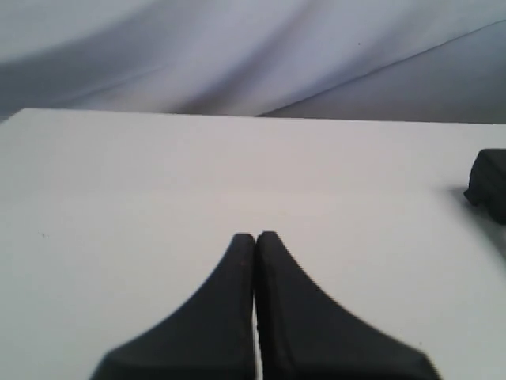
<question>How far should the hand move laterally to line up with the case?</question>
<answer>10.3 inches right.</answer>
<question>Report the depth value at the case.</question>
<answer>17.1 inches.</answer>
